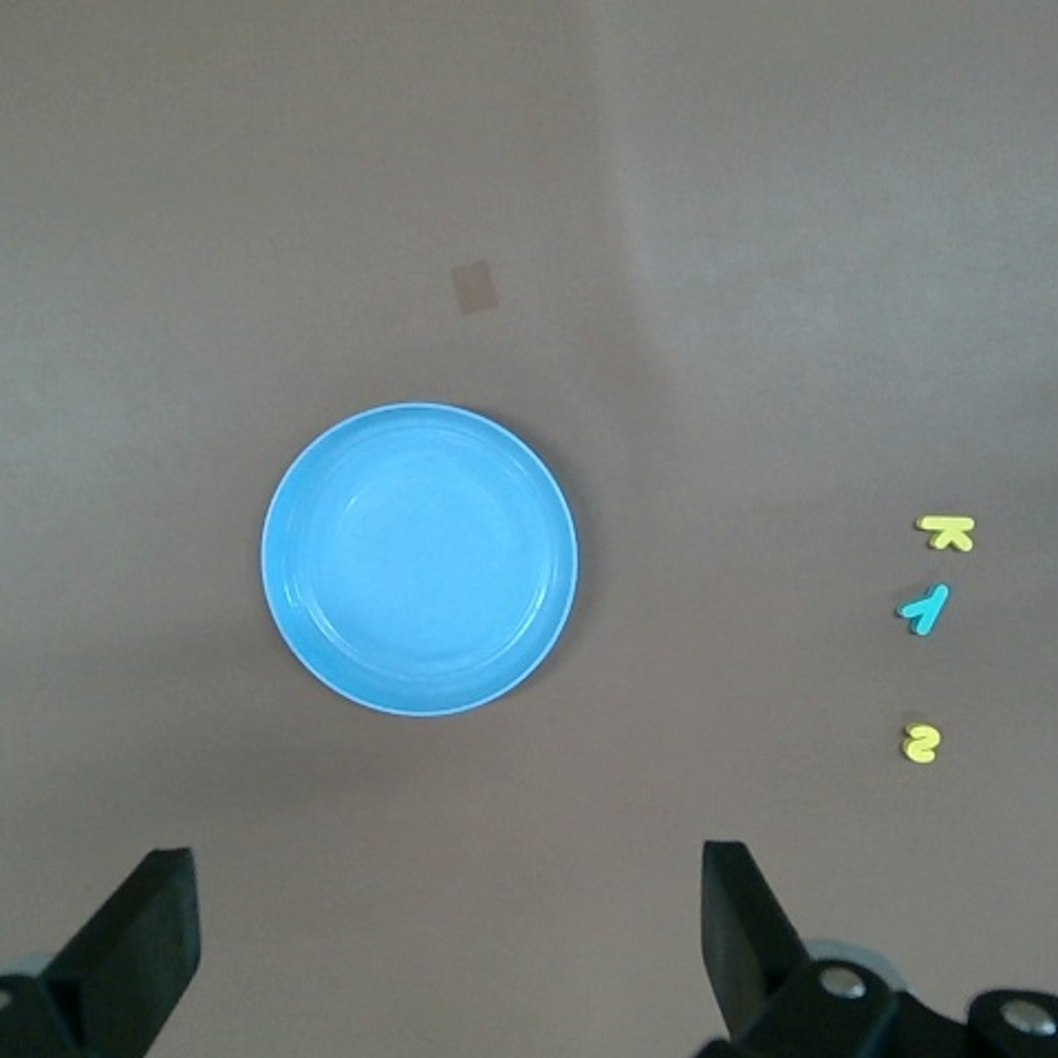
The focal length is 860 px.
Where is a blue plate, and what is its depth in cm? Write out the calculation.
Location: (422, 560)
Edge pixels: (261, 559), (578, 559)
Span in pixels = 578 - 261 = 317 px
Real span ≈ 19.9 cm
Depth = focal length * real span / span in pixels = 860 * 19.9 / 317 = 54.0 cm
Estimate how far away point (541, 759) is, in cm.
57.2
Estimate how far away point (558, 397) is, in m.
0.544
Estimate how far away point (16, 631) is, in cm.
56.9
